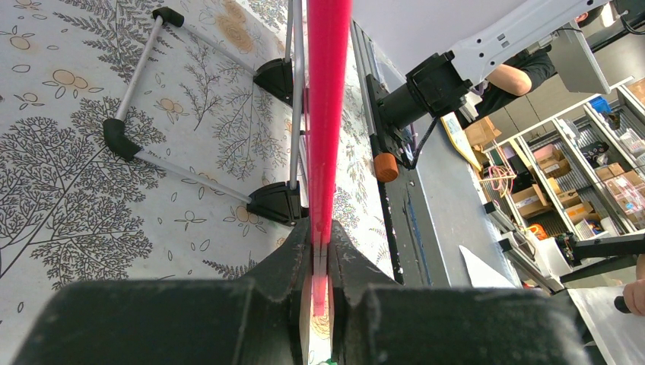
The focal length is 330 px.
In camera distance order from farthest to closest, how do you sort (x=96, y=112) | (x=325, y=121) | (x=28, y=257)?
1. (x=96, y=112)
2. (x=28, y=257)
3. (x=325, y=121)

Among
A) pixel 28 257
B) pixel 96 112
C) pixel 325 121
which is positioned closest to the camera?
pixel 325 121

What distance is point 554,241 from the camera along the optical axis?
96.5 cm

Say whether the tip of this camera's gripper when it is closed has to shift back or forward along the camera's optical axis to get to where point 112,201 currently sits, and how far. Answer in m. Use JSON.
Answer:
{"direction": "forward", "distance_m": 0.024}

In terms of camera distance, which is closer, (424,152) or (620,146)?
(424,152)

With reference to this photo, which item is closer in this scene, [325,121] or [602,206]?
[325,121]

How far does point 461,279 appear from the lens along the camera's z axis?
494 millimetres

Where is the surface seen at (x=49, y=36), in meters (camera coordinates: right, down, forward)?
(-0.161, -0.088, 0.189)

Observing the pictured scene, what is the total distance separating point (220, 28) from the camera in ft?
1.072

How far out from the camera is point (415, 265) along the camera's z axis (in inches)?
16.05

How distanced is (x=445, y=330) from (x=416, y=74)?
51.2cm

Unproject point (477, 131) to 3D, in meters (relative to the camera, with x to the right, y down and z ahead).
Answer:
(1.601, -0.574, 3.404)

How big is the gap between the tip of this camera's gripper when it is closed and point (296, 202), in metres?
0.108

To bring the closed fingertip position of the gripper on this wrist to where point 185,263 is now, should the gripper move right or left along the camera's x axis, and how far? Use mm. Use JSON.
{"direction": "left", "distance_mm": 78}

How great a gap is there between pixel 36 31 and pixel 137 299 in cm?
23.2

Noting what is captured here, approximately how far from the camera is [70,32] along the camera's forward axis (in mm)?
201

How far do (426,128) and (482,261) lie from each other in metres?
0.320

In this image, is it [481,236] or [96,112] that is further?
[481,236]

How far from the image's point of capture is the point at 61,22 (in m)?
0.199

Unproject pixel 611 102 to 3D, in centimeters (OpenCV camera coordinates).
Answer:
(301.0, -87.9, 339.2)

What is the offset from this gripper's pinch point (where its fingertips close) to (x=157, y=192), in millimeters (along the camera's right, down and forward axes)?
(-98, -15, 46)

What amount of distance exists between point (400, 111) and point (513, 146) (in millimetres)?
4095

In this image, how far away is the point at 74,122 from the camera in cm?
17.7

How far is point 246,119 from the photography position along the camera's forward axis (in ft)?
0.958

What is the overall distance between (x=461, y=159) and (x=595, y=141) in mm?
3638

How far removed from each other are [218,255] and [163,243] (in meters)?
0.035

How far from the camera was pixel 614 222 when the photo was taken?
3.134 m
